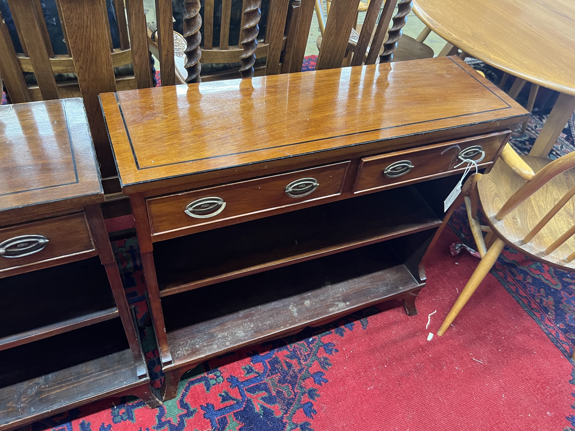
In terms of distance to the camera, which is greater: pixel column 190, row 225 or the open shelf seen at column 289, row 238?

the open shelf seen at column 289, row 238

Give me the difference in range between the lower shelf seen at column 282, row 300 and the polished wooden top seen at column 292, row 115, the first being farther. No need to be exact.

0.4m

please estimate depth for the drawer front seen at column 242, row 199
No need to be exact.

1.3m

